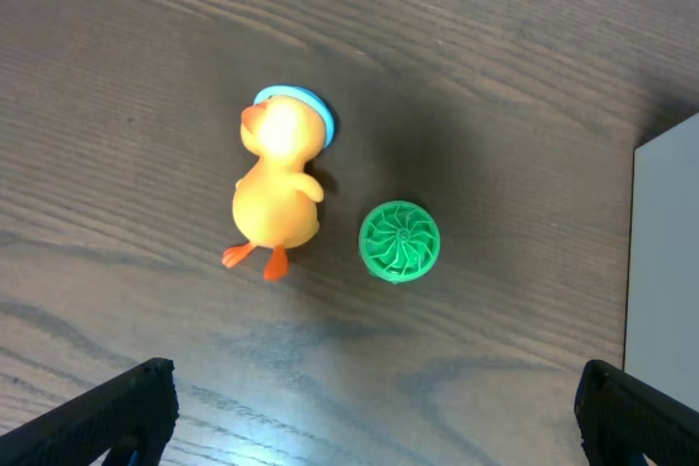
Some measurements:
Operator: vertically in the picture, does the duck go down or up to reach the green toy?
Robot: Down.
Operator: Left or right: which way does the duck travel to reach the green toy in this shot?
Robot: Right.
Operator: If the gripper moves 0.07 metres forward, will its fingertips overshoot the green toy? Write 1 for yes and 0 for no.
Robot: 0
